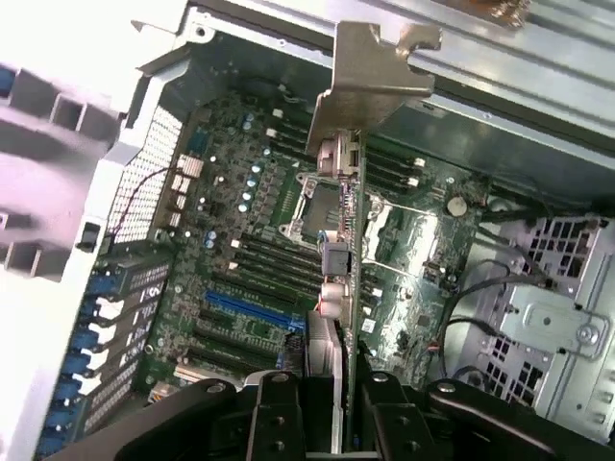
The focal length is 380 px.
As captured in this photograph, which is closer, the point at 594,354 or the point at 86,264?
the point at 86,264

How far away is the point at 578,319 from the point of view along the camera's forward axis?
31.0 centimetres

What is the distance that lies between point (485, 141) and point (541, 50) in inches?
8.25

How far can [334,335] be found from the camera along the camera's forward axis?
130 mm

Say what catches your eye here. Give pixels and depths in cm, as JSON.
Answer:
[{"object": "motherboard", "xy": [240, 230], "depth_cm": 38.5}]

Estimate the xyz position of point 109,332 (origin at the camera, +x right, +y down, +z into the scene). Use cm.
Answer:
(-15.3, 7.6, 29.0)

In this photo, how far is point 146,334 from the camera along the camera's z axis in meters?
0.380

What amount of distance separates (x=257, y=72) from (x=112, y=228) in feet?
0.548

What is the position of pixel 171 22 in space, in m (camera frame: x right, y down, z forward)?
(-0.084, -0.132, 0.232)

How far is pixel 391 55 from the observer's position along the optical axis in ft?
0.289

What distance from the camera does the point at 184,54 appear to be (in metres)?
0.244

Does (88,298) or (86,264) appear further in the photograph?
(88,298)

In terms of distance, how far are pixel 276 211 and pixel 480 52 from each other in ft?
0.900

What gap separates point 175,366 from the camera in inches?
15.34

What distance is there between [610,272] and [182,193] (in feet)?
1.258

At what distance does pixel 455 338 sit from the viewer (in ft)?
1.319

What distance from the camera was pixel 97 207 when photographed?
235 millimetres

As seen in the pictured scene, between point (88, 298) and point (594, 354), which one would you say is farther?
point (594, 354)
